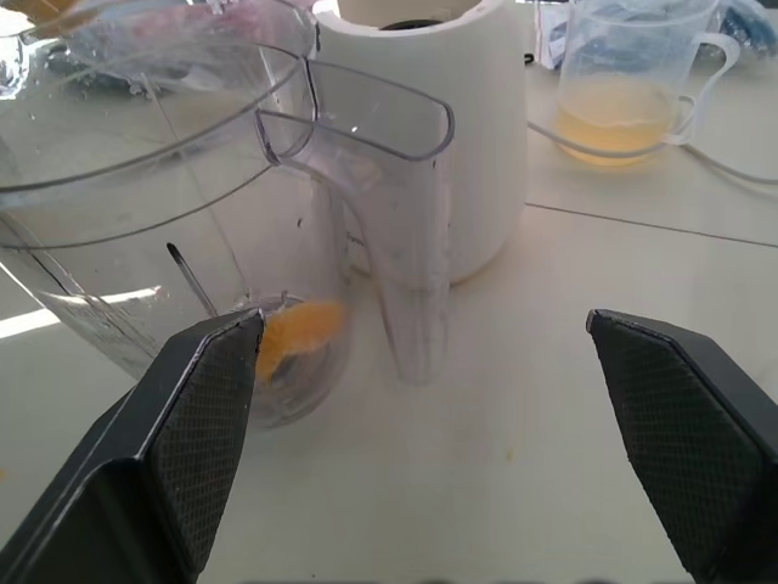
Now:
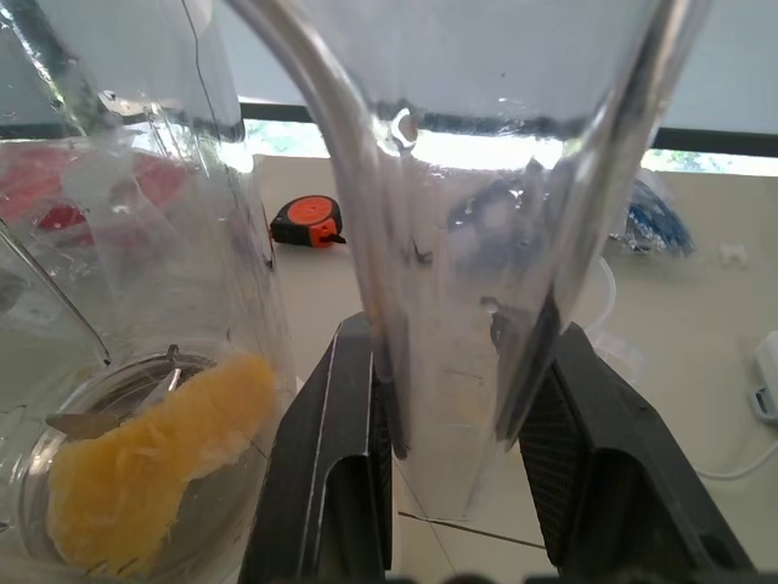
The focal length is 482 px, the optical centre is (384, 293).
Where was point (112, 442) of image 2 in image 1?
out of view
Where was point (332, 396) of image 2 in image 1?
on the gripper
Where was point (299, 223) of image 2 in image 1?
hidden
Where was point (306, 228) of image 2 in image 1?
hidden
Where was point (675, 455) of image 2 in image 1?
on the gripper
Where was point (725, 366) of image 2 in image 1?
out of view
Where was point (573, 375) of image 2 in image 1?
on the gripper
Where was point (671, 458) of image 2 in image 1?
on the gripper
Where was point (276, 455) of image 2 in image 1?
on the gripper
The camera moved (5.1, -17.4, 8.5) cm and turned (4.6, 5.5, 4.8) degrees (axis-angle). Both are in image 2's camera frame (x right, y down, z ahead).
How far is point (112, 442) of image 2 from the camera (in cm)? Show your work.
Same point in image 1: out of view, so can't triangulate
Depth ≈ 9.4 cm
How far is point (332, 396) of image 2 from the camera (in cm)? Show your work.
Same point in image 1: it moves with the camera, so can't triangulate
Depth ≈ 6.6 cm
